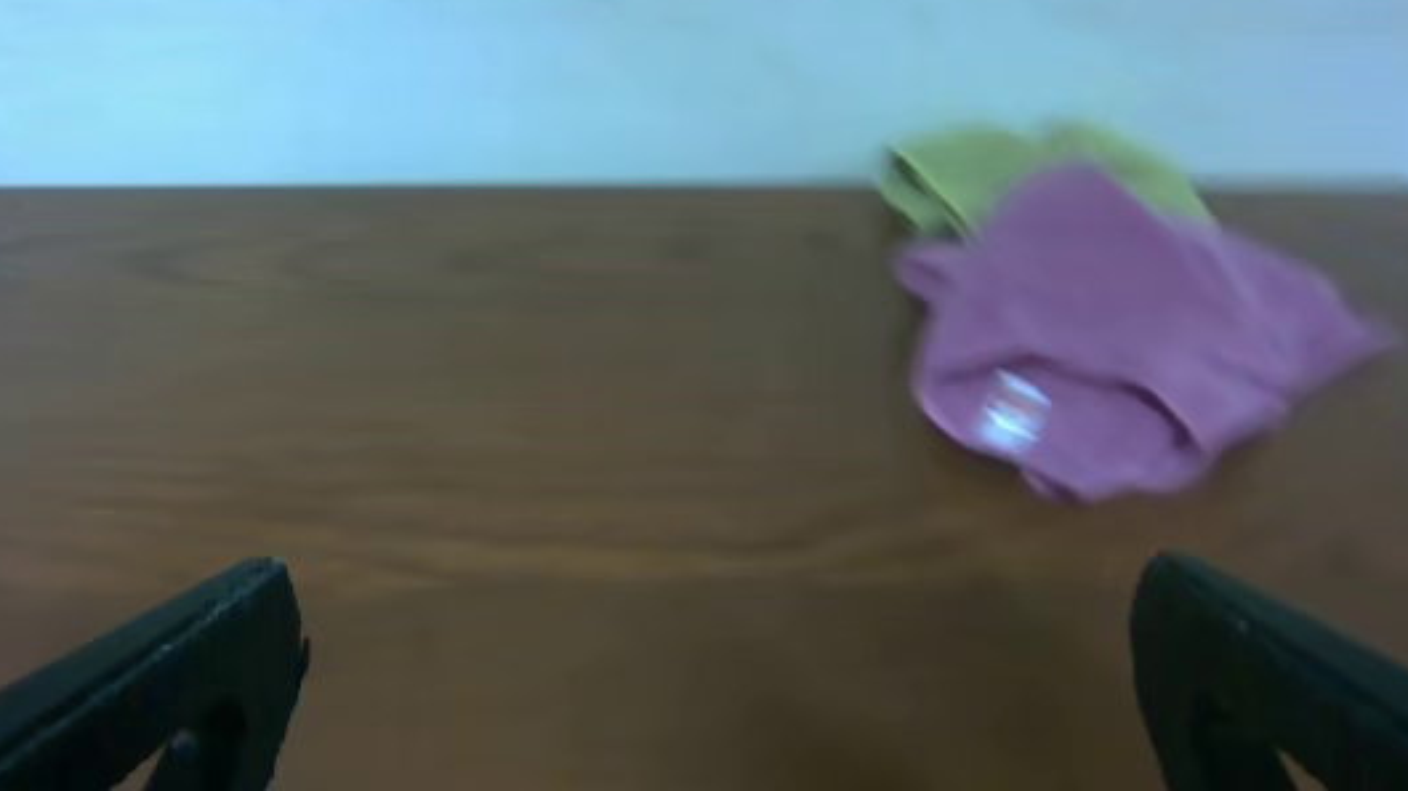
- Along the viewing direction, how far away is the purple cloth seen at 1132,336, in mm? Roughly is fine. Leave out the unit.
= 384
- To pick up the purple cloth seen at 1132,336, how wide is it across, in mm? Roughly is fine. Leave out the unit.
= 155
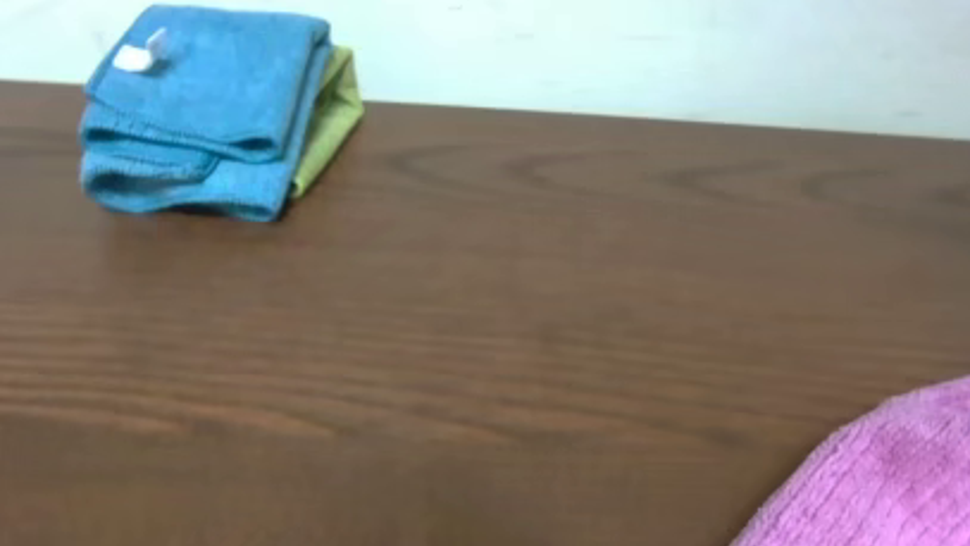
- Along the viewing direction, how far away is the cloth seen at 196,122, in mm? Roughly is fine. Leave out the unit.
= 434
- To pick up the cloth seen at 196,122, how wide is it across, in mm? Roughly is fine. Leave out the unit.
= 118
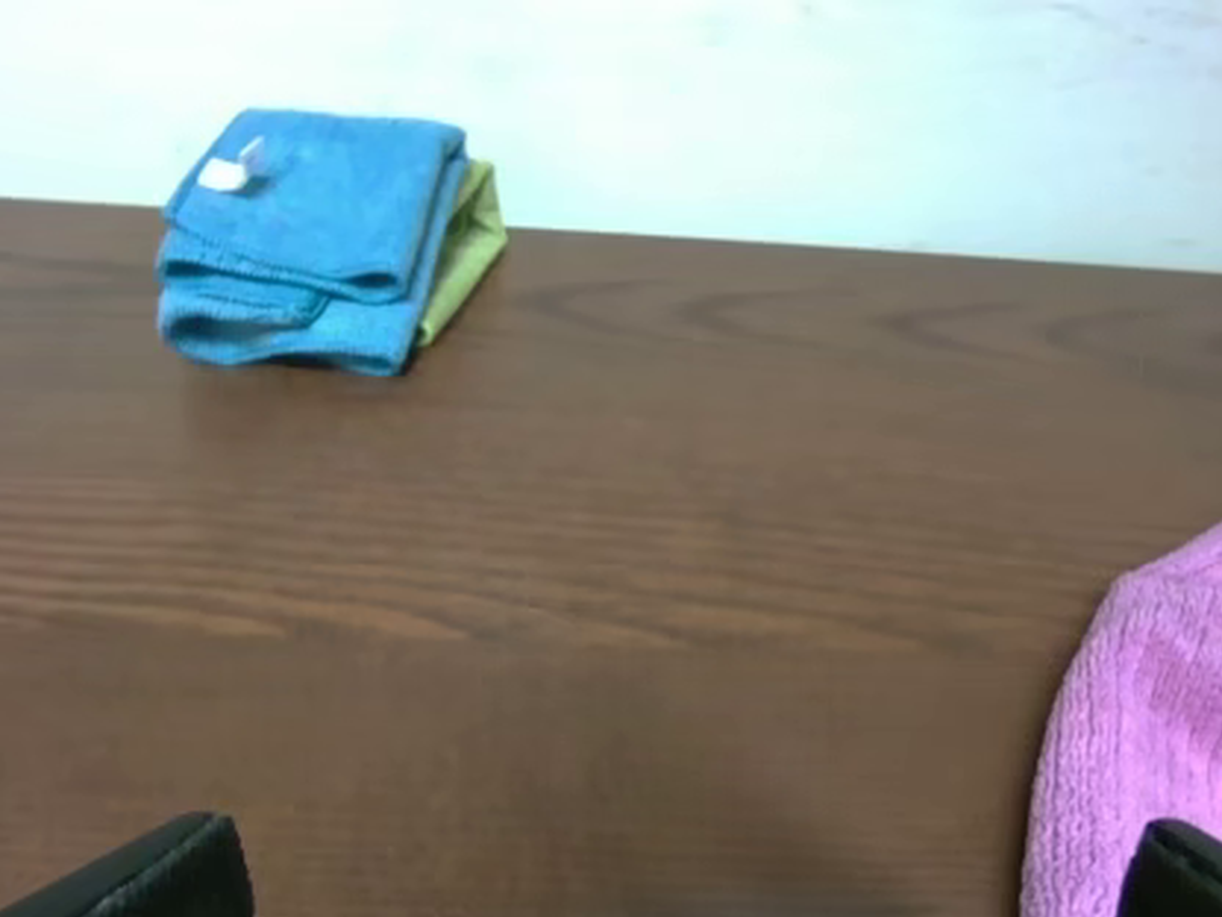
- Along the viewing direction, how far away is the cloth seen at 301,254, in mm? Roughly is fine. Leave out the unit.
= 434
